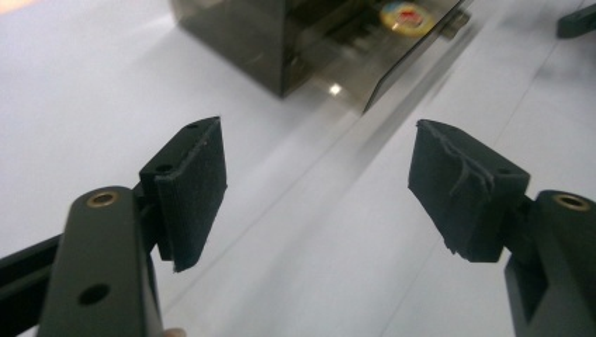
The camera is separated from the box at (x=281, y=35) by 19 centimetres.
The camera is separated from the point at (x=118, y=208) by 7 centimetres.
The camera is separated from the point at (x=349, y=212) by 19 centimetres.
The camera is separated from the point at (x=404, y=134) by 23 centimetres.
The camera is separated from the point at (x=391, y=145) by 22 centimetres.
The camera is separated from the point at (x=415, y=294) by 17 centimetres.
